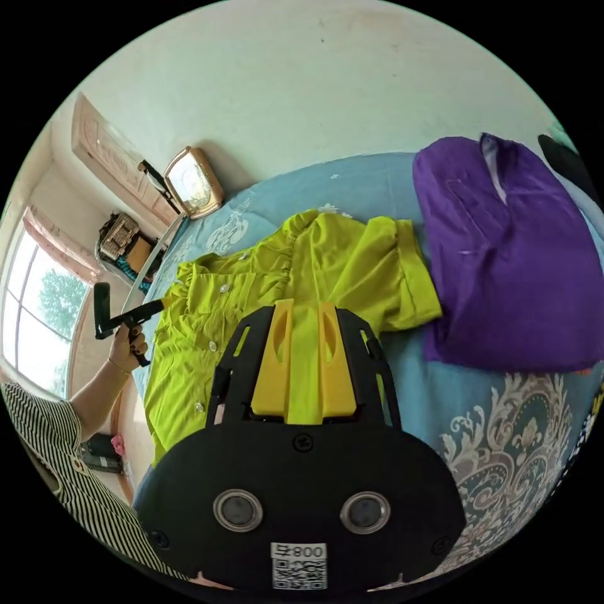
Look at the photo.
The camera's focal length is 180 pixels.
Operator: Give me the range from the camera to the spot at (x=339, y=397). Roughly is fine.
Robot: 6 centimeters
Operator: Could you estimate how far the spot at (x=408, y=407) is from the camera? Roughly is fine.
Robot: 18 centimeters
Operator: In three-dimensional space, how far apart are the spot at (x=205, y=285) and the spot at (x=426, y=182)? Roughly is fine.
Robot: 58 centimeters
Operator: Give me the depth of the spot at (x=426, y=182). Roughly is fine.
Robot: 24 centimeters
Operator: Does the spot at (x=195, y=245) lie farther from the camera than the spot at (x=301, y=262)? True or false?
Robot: true
